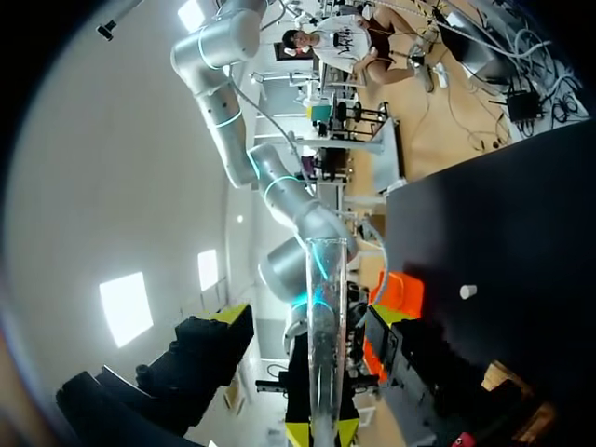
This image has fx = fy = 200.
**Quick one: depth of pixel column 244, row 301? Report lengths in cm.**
444.5 cm

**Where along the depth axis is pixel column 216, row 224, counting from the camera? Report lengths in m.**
3.314 m

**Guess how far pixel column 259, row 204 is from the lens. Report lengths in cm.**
514.1 cm

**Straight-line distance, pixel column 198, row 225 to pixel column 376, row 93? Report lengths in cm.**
332.5 cm

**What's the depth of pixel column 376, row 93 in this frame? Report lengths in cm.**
225.9 cm

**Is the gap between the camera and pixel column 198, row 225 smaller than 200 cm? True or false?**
false

